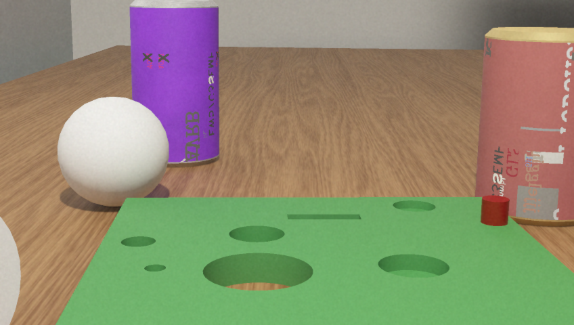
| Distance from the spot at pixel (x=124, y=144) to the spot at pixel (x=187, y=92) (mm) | 136 |
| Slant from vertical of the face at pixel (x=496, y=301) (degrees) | 90 |
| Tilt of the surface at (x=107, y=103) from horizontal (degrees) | 18 |
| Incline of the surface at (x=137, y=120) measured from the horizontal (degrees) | 50 |
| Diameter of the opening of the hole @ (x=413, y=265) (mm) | 31 |
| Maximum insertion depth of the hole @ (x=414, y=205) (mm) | 5 |
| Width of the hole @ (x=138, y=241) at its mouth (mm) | 16 |
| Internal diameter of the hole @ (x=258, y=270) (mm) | 47 |
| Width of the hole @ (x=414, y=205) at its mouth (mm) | 24 |
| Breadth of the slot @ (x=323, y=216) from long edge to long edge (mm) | 10 |
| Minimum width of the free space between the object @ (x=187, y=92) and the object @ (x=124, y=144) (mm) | 71 |
